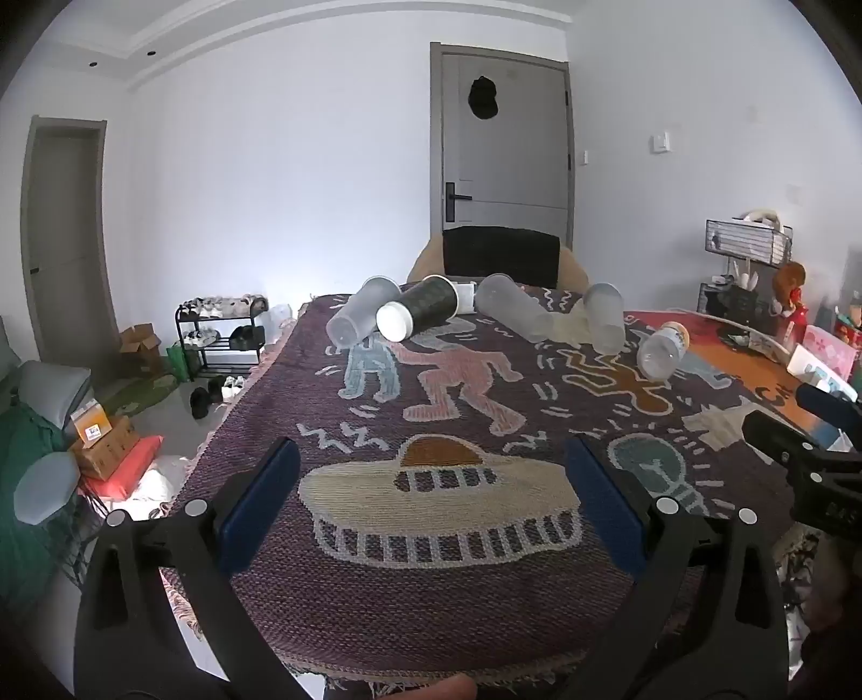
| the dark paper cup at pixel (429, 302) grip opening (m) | 0.07 |
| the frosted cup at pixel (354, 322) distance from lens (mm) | 478 |
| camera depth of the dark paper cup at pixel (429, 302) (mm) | 533 |
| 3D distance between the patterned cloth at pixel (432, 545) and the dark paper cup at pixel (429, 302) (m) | 0.40 |
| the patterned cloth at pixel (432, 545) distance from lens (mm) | 188 |
